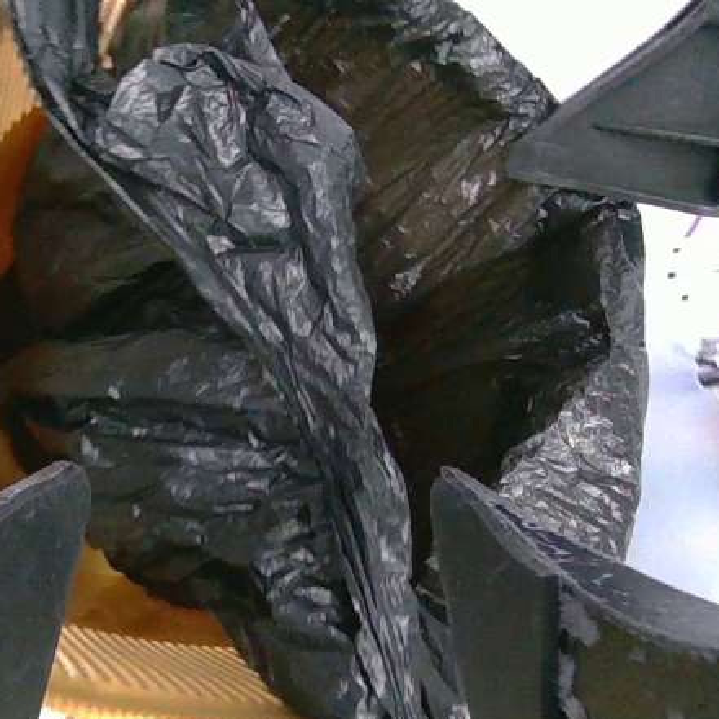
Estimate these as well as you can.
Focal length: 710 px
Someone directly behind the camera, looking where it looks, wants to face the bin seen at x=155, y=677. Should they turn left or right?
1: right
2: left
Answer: 2
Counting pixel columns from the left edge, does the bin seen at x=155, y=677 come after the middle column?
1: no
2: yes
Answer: 1
